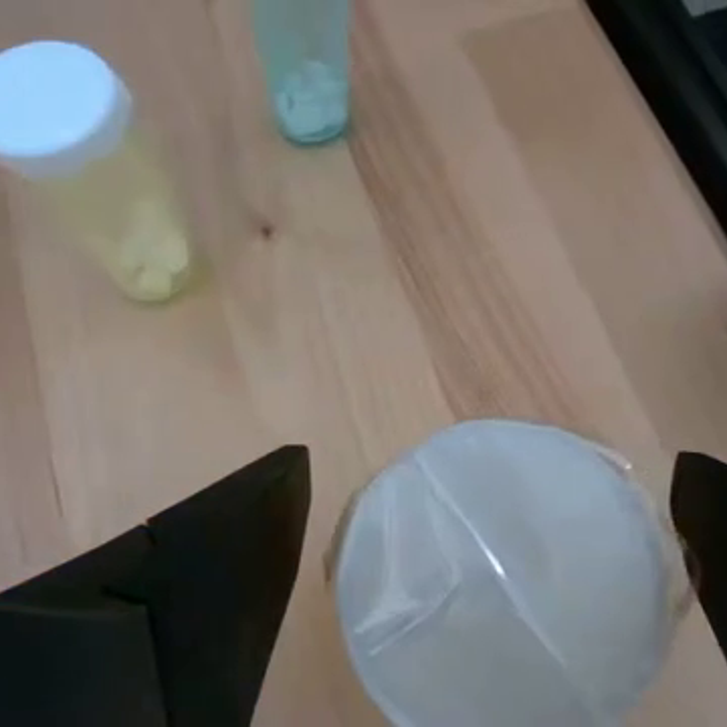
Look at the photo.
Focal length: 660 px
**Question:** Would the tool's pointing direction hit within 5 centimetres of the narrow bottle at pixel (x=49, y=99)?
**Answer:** no

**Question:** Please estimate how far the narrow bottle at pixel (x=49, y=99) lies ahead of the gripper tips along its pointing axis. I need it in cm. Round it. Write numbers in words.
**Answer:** three centimetres

